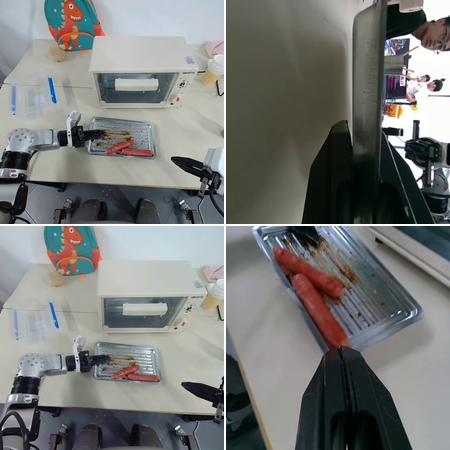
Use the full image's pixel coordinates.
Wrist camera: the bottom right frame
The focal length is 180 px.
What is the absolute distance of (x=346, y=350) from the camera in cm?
8.3

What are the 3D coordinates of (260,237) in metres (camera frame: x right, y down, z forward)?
(-0.117, -0.151, 0.270)

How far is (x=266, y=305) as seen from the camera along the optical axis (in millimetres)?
252

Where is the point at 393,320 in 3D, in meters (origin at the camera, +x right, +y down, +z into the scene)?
(0.065, -0.021, 0.220)

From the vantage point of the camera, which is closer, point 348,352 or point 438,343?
point 348,352

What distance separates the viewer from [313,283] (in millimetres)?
226

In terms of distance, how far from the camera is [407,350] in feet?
0.755

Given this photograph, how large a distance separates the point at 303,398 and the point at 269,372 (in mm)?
152

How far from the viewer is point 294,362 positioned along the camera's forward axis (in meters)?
0.212

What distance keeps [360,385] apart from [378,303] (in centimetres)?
18.5

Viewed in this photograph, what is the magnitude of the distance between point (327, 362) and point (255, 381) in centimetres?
15.1

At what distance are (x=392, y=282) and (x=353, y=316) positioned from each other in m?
0.078

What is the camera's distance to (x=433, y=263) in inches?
10.24

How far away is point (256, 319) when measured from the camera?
0.239 metres

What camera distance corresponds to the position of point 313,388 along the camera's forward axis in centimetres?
6.7

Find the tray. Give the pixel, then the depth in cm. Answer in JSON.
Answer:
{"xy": [380, 310], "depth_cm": 22.9}

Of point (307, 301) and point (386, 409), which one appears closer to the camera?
point (386, 409)
